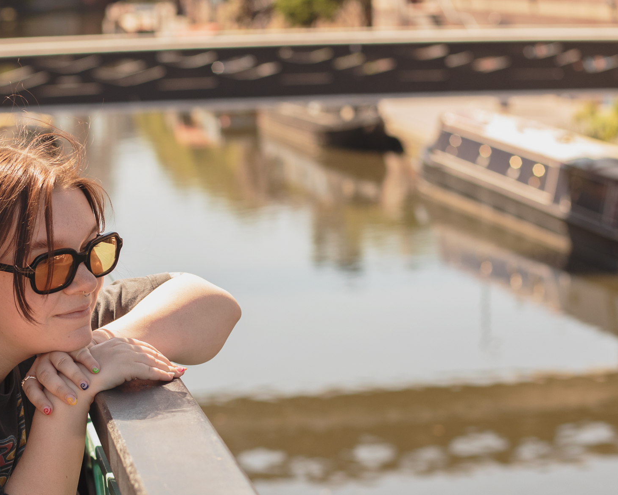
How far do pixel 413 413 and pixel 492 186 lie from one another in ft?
48.2

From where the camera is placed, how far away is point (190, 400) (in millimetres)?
2234

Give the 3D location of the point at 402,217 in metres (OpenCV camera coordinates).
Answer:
(2.46, -0.80, 35.09)

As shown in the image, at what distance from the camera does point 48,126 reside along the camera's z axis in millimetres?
2601

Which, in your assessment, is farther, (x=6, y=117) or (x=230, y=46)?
(x=6, y=117)

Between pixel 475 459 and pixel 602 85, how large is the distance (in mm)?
12442

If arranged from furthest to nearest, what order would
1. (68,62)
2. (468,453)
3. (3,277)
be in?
1. (68,62)
2. (468,453)
3. (3,277)

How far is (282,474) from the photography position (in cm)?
1759

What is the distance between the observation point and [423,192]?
3780cm

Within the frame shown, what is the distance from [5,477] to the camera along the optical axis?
2.27 m

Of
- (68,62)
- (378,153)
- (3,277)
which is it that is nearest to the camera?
(3,277)

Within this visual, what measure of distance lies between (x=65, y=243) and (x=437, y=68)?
26.5 meters

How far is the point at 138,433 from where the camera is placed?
2050 mm

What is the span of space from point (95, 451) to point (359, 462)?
51.7 feet

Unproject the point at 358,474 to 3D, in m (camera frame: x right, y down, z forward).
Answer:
(0.65, 3.00, 17.64)

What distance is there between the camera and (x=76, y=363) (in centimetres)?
232

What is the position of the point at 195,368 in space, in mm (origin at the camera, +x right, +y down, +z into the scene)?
(-1942, 2069, 22592)

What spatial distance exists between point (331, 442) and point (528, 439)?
288 centimetres

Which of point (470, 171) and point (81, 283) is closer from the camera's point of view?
point (81, 283)

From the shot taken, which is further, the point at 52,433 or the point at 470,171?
the point at 470,171

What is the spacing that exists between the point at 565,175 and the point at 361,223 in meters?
6.08

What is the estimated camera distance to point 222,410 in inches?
769

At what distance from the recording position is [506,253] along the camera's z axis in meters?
30.4
